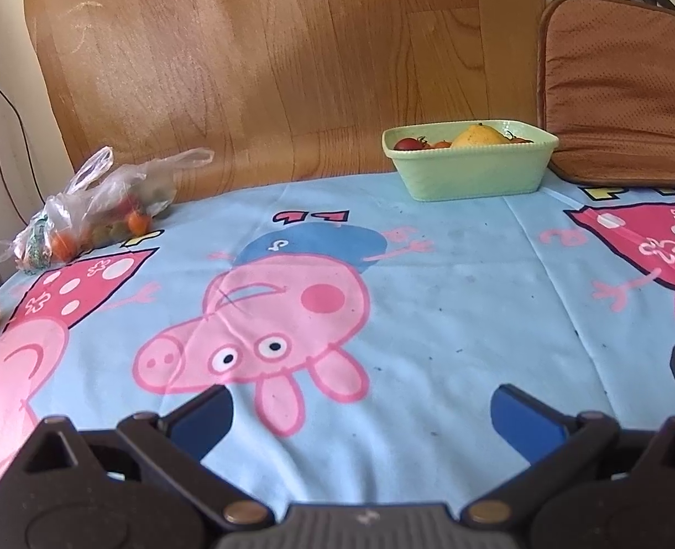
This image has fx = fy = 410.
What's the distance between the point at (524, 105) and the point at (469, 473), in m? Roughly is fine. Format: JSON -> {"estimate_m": 0.48}
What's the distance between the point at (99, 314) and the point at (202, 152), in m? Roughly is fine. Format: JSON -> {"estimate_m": 0.29}
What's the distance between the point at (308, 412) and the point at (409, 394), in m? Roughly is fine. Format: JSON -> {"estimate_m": 0.05}
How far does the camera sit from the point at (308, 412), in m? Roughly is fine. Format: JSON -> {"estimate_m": 0.19}
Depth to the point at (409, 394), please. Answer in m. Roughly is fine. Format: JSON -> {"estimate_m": 0.19}
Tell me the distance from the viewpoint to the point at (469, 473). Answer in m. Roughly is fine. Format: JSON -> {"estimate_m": 0.15}
